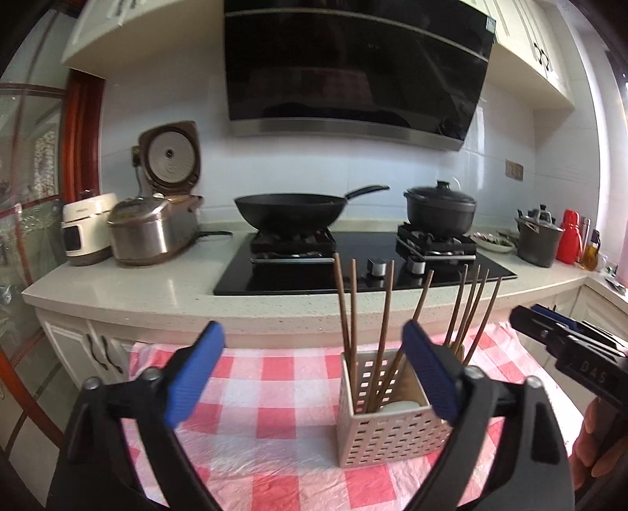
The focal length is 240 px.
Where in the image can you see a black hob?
(362, 270)

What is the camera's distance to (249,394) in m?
0.334

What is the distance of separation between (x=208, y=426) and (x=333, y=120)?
868 millimetres

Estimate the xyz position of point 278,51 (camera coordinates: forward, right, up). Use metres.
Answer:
(0.518, -0.102, 0.611)

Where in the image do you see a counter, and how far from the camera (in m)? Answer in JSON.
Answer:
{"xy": [130, 291], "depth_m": 0.438}

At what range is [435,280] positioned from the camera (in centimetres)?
51.8

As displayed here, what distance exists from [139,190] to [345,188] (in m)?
0.871

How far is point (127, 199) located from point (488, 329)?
1.023m

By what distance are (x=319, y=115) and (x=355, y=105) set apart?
0.127 metres

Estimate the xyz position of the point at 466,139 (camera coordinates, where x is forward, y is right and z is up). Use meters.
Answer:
(0.869, 0.722, 0.557)

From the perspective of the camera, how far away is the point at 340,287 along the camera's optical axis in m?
0.229

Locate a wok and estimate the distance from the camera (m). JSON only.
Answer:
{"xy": [291, 210], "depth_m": 0.530}

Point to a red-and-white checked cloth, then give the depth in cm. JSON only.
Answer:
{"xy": [275, 393], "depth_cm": 34.1}

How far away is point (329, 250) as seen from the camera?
2.006ft

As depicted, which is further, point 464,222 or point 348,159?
point 348,159

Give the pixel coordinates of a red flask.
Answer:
[569,236]

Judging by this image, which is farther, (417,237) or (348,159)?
(348,159)

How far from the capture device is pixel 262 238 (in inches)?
23.75

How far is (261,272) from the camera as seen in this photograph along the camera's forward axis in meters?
0.539

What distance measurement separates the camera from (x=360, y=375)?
242 millimetres

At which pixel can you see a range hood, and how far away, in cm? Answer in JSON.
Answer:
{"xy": [353, 67], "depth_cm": 57.1}

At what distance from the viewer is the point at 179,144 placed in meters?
0.687

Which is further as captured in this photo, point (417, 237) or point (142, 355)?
point (417, 237)
